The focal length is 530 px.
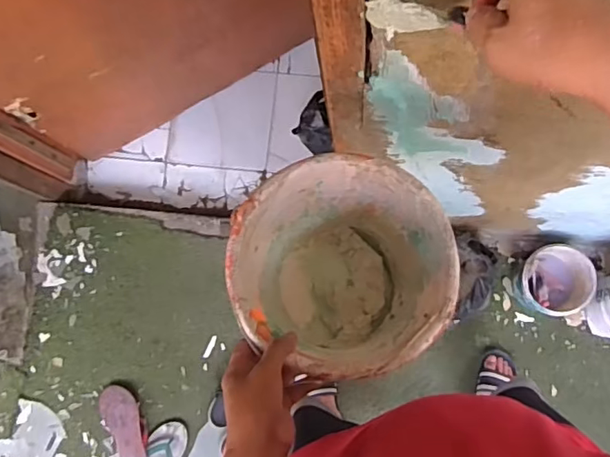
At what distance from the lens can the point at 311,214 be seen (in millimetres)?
675

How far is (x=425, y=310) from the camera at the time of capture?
585mm

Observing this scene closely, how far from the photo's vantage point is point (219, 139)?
1636 mm

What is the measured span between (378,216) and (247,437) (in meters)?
0.32

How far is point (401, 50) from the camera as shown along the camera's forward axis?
571mm

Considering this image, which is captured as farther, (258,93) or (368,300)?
(258,93)

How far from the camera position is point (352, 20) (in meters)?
0.53

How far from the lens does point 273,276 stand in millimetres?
707

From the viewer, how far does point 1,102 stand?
1.24 m

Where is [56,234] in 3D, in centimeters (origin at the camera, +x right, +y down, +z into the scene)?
(-68.9, 2.3, 153.8)

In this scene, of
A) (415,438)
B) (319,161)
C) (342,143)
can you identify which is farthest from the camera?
(342,143)

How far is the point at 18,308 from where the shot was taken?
1.51 meters

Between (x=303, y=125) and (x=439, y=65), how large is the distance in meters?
0.89

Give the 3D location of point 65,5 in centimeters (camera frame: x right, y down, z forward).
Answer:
(-45.6, -42.5, 110.3)

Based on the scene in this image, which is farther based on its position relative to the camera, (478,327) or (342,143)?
(478,327)

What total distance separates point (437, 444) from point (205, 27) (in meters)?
1.22

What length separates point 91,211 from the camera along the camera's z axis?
1531 millimetres

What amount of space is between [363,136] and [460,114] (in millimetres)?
150

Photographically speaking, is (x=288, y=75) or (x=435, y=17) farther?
(x=288, y=75)

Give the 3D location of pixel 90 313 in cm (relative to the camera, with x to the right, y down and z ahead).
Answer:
(-60.0, 24.5, 152.3)

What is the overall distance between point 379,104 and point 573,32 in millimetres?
388

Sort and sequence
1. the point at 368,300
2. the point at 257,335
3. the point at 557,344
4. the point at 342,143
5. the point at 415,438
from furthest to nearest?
the point at 557,344 > the point at 342,143 > the point at 368,300 > the point at 257,335 > the point at 415,438

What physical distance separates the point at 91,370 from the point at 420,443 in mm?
1312
